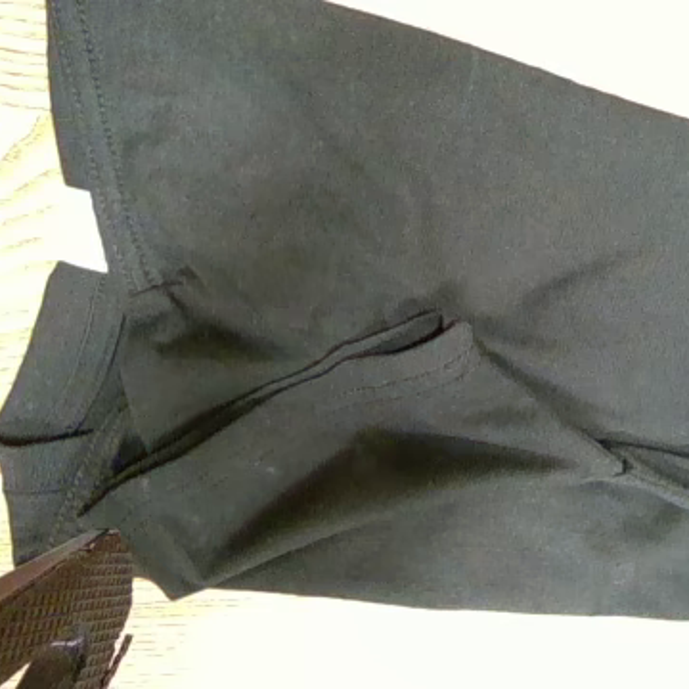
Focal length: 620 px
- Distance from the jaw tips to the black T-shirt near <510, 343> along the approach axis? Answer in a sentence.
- Looking down the gripper's axis, the fingertips are behind the black T-shirt near <510, 343> by 5.9 in.
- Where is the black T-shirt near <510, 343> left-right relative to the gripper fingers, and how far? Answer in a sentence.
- Compared with the fingertips, the black T-shirt near <510, 343> sits off to the side by 1.3 in right.
